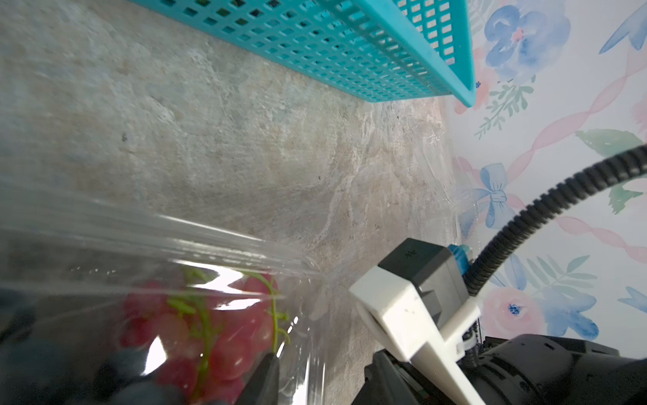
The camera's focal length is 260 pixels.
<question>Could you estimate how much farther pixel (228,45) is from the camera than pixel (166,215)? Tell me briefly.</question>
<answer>About 3.9 centimetres.</answer>
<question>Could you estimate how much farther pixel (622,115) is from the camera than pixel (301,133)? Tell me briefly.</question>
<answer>About 22.7 centimetres.</answer>
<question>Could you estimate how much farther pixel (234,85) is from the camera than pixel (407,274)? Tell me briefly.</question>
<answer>About 8.3 centimetres.</answer>
